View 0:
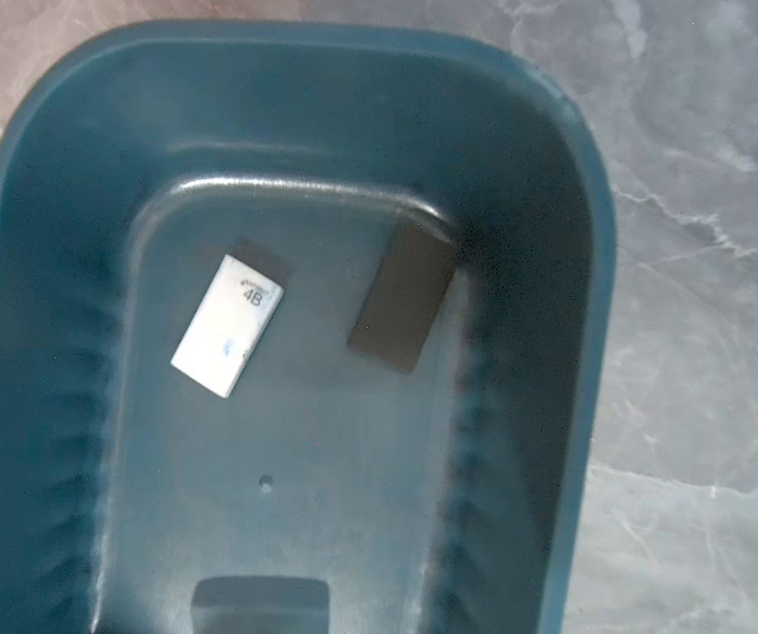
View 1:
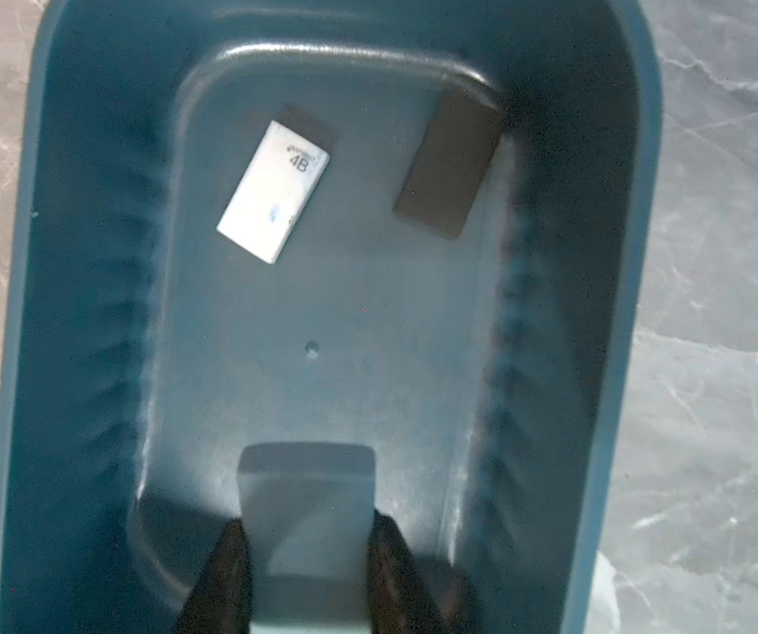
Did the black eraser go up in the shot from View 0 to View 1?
Yes

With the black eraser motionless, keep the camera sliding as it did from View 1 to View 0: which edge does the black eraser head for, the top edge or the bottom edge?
The bottom edge

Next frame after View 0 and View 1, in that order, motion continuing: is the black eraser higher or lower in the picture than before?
Higher

